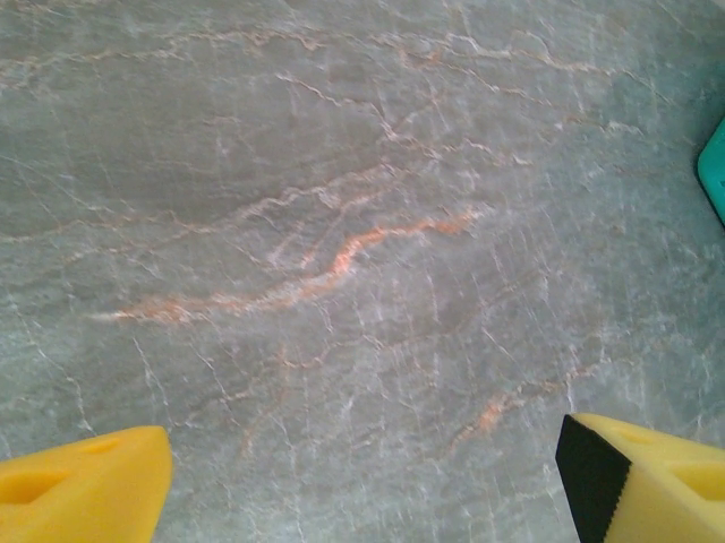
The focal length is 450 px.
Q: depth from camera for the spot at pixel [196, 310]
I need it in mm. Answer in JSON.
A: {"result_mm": 168}
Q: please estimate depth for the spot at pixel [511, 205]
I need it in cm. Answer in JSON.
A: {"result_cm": 24.5}
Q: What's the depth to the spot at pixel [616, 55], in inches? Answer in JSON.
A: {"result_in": 11.9}
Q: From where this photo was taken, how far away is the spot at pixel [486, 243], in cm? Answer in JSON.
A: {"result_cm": 23.5}
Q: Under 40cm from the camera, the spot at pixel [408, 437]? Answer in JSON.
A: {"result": true}
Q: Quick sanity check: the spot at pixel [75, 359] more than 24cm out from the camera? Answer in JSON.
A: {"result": false}
